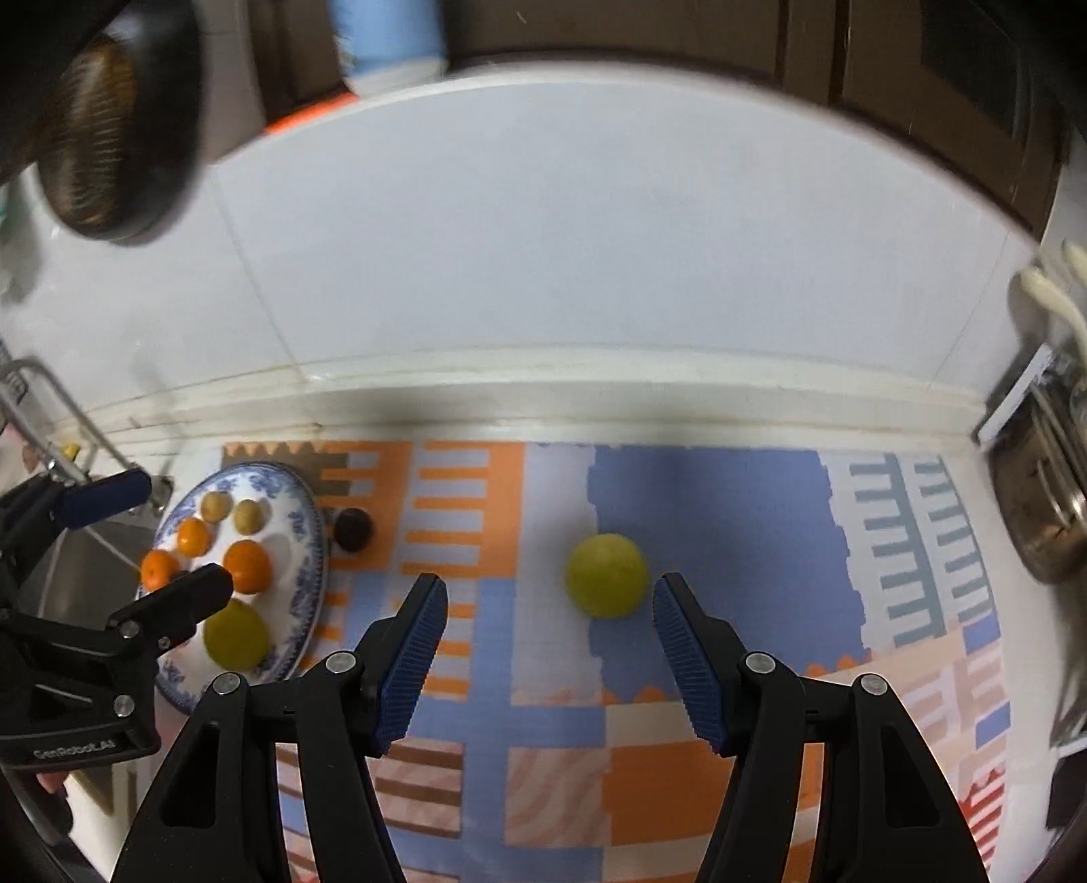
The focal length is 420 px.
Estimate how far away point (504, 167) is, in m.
0.180
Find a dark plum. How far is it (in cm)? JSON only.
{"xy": [354, 528], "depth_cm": 25.4}
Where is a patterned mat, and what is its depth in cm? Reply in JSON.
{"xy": [543, 712], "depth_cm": 20.4}
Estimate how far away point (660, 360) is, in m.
0.288
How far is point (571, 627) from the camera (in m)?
0.233
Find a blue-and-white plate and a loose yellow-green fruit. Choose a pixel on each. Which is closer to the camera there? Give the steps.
Blue-and-white plate: pixel (310, 543), depth: about 25.5 cm
Loose yellow-green fruit: pixel (607, 574), depth: about 21.1 cm
Depths: 21.1 < 25.5
Closer to the camera: loose yellow-green fruit
